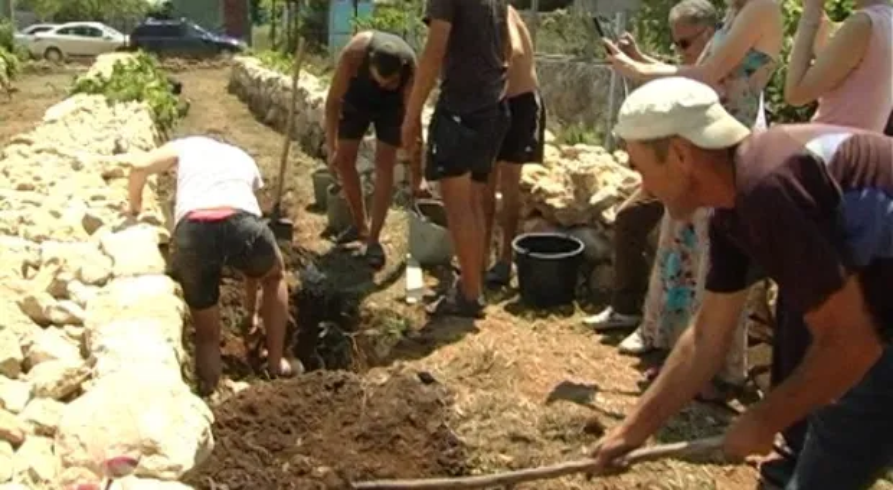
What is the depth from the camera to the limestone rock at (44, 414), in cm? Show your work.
Edge pixels: (18, 414), (57, 428)
Physical size parallel to the image plane ≈ 11.9 cm
Size in pixels = √((57 − 18)² + (428 − 414)²) = 41 px
Focal length ≈ 1210 px
Depth = focal length × physical size ÷ size in pixels = 1210 × 11.9 ÷ 41 = 351.2 cm
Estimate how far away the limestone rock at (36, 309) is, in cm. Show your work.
Edge pixels: (18, 301), (55, 301)
Physical size parallel to the image plane ≈ 13.3 cm
Size in pixels = 55 − 18 = 37 px
Depth = focal length × physical size ÷ size in pixels = 1210 × 13.3 ÷ 37 = 434.9 cm
